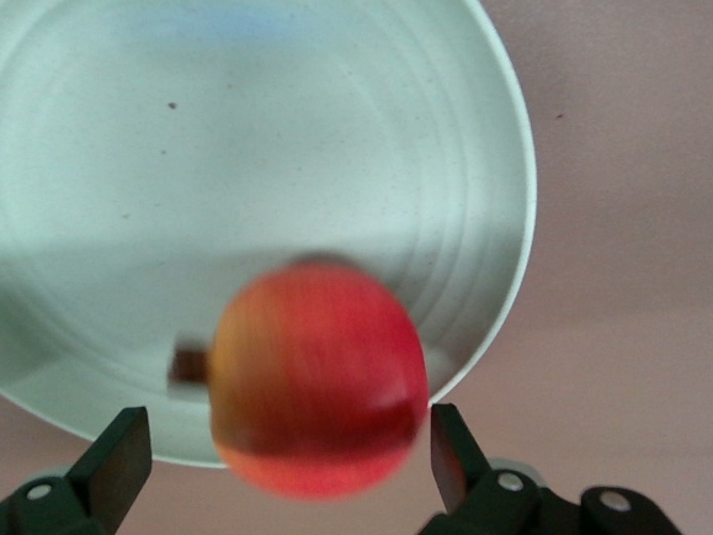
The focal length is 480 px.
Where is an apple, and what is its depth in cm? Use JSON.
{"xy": [317, 383], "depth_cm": 13.8}
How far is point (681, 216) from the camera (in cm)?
17.3
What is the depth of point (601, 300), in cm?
19.2
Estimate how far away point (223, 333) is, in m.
0.15
